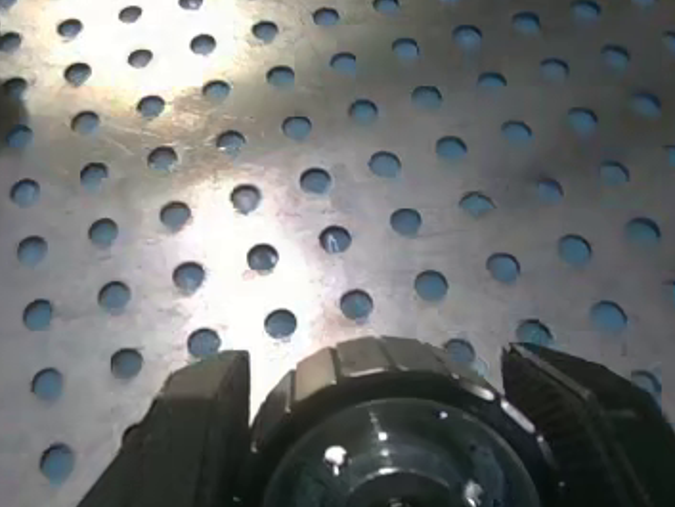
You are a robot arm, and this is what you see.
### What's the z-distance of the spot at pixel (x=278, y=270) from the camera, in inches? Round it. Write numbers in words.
Six inches.

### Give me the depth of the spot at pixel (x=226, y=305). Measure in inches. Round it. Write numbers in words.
Six inches.

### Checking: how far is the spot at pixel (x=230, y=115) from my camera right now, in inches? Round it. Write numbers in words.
Seven inches.

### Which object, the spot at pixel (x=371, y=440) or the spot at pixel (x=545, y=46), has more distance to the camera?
The spot at pixel (x=545, y=46).

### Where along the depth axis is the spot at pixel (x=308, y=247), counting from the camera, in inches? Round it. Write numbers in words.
Six inches.

